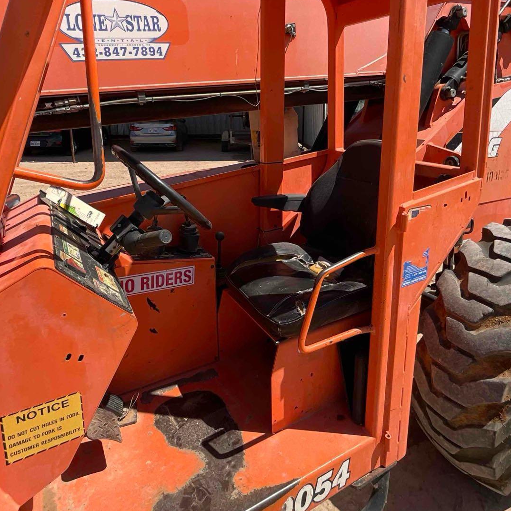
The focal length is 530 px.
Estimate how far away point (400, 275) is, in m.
1.412
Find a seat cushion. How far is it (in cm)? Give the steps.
Location: (293, 288)
Edge pixels: (226, 275), (369, 302)
Apparent size = sqrt((369 - 226)^2 + (302 - 275)^2) = 146 px
True size ≈ 46.4 cm
Distance from the camera = focal length * true size / apparent size = 530 * 46.4 / 146 = 168.4 cm
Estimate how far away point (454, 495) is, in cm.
183.2
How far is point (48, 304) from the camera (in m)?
1.109
